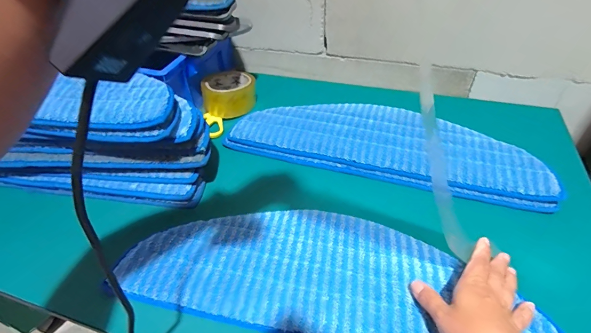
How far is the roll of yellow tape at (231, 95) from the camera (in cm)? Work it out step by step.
Endpoints: (201, 93), (255, 93)
Real size ≈ 11.1 cm
Size in pixels = 255 - 201 = 54 px
Focal length ≈ 320 px
Depth = focal length × real size / size in pixels = 320 × 11.1 / 54 = 65.8 cm
